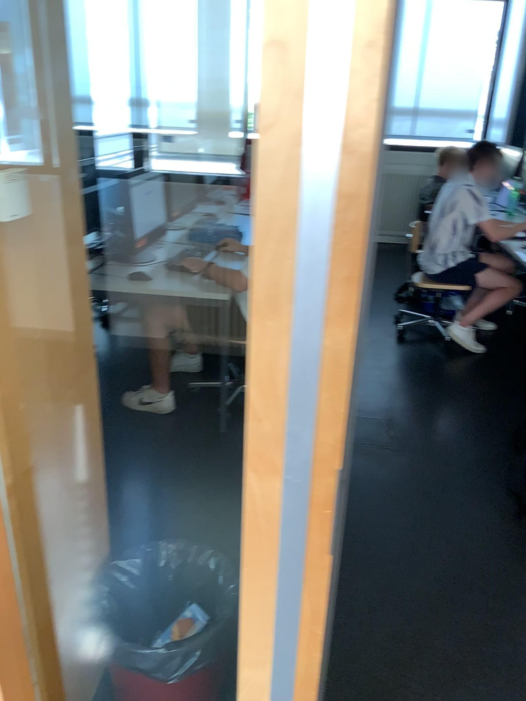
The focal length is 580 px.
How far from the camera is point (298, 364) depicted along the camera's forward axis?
27.0 inches

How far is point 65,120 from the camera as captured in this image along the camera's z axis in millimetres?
1109

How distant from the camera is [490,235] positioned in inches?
159

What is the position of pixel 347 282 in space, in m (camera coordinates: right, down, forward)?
(0.10, -0.07, 0.65)

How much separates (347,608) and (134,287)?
5.46 ft

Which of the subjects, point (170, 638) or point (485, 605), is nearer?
point (170, 638)

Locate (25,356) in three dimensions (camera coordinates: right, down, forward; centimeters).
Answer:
(-45, 2, 111)

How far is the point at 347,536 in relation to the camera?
7.24 feet

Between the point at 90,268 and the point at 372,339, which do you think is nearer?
the point at 90,268

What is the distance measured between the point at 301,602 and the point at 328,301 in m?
0.46

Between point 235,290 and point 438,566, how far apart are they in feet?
4.67

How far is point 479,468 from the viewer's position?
8.86ft

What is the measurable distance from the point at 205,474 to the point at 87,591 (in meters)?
1.09

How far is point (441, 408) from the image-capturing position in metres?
3.22

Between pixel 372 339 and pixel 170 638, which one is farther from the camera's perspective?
pixel 372 339

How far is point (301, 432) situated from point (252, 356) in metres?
0.12

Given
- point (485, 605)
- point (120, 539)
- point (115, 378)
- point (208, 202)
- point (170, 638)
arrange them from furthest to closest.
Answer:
1. point (208, 202)
2. point (115, 378)
3. point (485, 605)
4. point (120, 539)
5. point (170, 638)

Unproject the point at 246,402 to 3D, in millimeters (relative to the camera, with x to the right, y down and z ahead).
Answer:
(-20, 76, 742)

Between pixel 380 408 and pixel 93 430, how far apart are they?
81.0 inches

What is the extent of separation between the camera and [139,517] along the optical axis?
218cm

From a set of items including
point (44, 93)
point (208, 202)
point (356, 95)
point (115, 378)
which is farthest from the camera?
point (208, 202)

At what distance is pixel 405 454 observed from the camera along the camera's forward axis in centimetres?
277

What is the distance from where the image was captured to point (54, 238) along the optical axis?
1.18m
